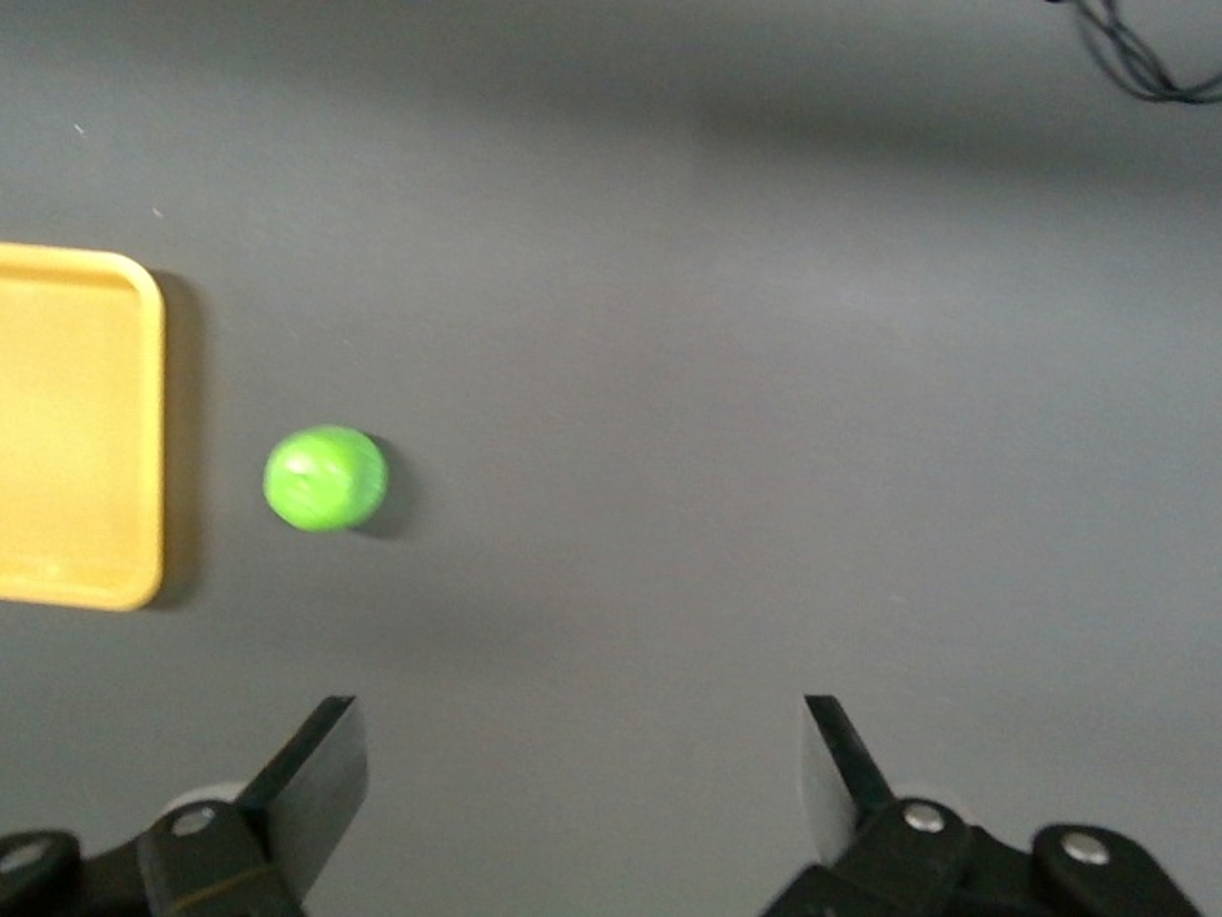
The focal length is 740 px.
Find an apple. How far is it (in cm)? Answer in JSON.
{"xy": [323, 476], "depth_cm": 49.7}
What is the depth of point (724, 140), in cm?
52.2
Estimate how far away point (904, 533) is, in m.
0.550
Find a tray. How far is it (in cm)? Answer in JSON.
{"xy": [65, 432], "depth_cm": 57.4}
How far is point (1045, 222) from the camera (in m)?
0.517
